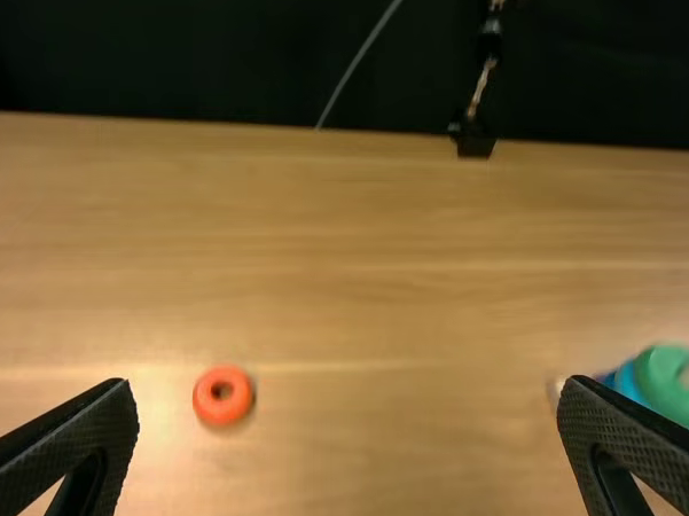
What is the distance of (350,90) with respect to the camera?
63.3cm

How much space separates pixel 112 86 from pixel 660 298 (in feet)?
2.289

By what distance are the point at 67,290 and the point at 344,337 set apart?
0.248m

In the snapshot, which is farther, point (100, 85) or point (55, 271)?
point (100, 85)

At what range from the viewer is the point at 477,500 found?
322mm

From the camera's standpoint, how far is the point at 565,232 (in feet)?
1.744

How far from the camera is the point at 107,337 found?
0.368 m

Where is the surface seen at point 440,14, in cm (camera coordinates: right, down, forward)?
(12.6, -32.0, 57.9)

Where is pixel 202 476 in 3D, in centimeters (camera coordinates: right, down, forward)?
(-9.8, 15.1, 31.0)

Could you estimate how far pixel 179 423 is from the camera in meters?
0.331

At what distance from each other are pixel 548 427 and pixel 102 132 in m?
0.576

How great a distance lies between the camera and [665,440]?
0.063 m

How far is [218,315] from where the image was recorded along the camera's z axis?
396 millimetres

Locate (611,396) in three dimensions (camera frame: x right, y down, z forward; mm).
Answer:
(44, 23, 74)

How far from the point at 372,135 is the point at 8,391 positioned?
483 mm

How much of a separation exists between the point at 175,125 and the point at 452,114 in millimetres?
400

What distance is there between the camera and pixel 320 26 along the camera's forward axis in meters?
0.568

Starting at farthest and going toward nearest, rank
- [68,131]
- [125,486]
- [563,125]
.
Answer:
[563,125]
[68,131]
[125,486]

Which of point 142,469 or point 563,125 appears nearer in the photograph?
point 142,469

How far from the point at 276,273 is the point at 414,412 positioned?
0.179m

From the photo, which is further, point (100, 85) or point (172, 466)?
point (100, 85)

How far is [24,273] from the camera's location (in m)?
0.398

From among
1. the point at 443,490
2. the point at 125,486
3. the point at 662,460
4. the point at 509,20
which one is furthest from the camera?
the point at 509,20
